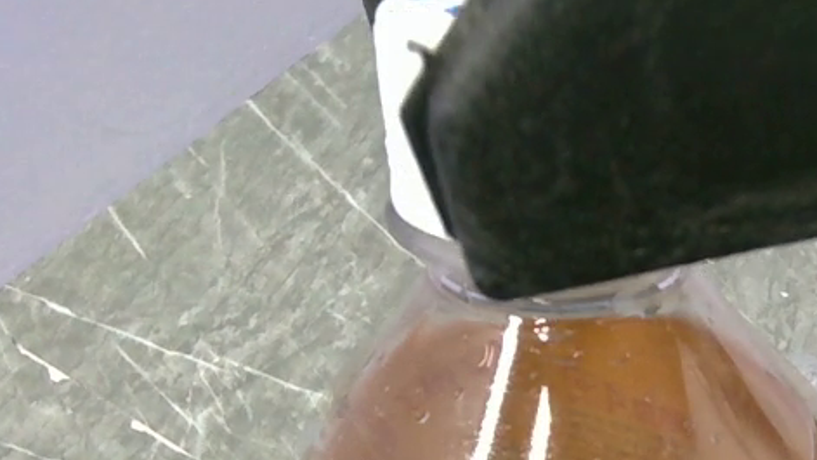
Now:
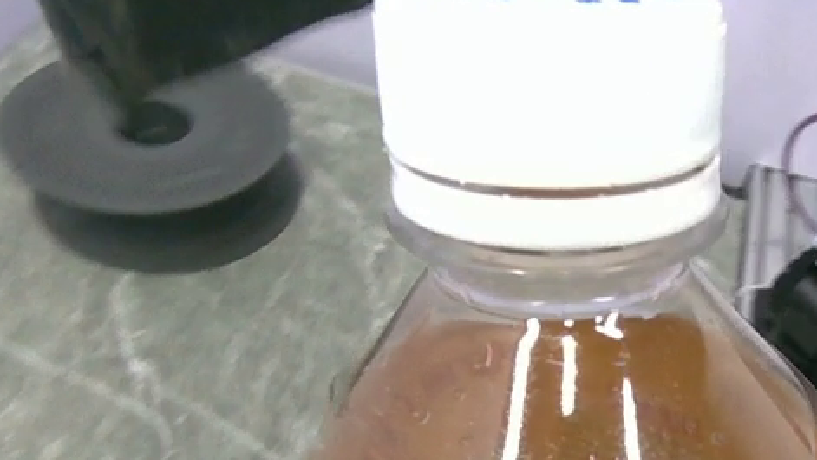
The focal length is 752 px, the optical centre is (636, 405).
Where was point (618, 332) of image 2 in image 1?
moved
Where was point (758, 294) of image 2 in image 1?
out of view
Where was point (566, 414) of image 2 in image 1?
moved
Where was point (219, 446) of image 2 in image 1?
hidden
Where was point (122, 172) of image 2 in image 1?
hidden
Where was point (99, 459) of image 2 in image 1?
hidden
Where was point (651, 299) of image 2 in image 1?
moved
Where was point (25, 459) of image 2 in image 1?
[371, 323]
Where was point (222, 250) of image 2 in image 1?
hidden
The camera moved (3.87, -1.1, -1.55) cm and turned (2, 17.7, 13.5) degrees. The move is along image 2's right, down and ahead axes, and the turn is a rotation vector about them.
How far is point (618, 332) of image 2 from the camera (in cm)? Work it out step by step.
In image 1: it moved, so can't triangulate
Depth by eye ≈ 6.6 cm
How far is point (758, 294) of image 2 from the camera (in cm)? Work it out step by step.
In image 1: out of view, so can't triangulate
Depth by eye ≈ 71.0 cm
